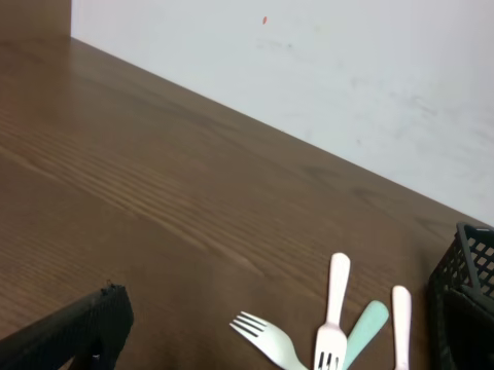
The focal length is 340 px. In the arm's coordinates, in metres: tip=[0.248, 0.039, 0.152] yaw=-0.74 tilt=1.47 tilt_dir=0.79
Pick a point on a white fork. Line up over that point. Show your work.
White fork: pixel (332, 339)
Where the gripper would land: below the image
Error right in the image ≈ 0.114 m
Error up in the image ≈ 0.117 m
Image right, in the arm's axes = (cos(yaw), sin(yaw)) = (cos(-0.74), sin(-0.74)) = (0.738, -0.674)
Image up, in the arm's axes = (-sin(yaw), cos(yaw)) = (0.674, 0.738)
Move = error right · image right + error up · image up = 0.114 · (0.738, -0.674) + 0.117 · (0.674, 0.738) = (0.163, 0.010) m
New position = tip + move = (0.248, 0.039) + (0.163, 0.010) = (0.411, 0.049) m
Length of the move = √(0.163² + 0.010²) = 0.163 m
Lined up to begin with (within 0.02 m)? 0.163 ≥ 0.02, so no
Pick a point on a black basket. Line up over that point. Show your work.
Black basket: pixel (488, 263)
Where the gripper would land: below the image
Error right in the image ≈ 0.290 m
Error up in the image ≈ 0.211 m
Image right, in the arm's axes = (cos(yaw), sin(yaw)) = (cos(-0.74), sin(-0.74)) = (0.738, -0.674)
Image up, in the arm's axes = (-sin(yaw), cos(yaw)) = (0.674, 0.738)
Move = error right · image right + error up · image up = 0.290 · (0.738, -0.674) + 0.211 · (0.674, 0.738) = (0.356, -0.040) m
New position = tip + move = (0.248, 0.039) + (0.356, -0.040) = (0.604, -0.001) m
Length of the move = √(0.356² + (-0.040)²) = 0.358 m
Lined up to begin with (within 0.02 m)? 0.358 ≥ 0.02, so no
